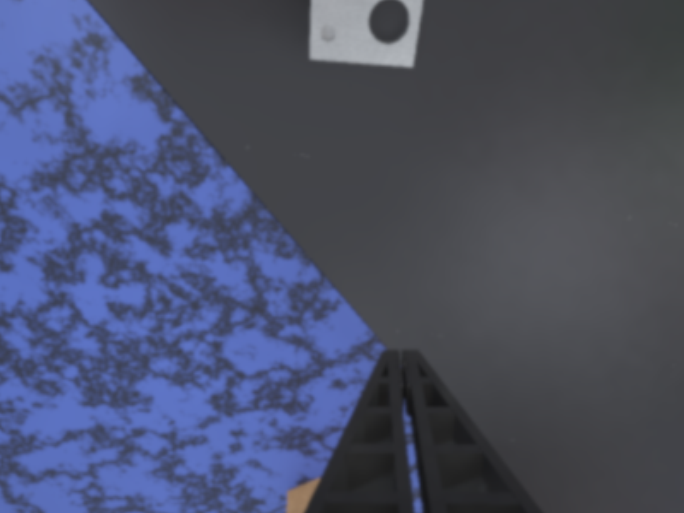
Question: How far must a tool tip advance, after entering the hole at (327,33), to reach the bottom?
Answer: 4 mm

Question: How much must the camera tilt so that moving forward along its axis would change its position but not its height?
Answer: 55 degrees

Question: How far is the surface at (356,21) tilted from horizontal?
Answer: 0 degrees

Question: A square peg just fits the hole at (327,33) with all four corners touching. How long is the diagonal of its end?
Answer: 11 mm

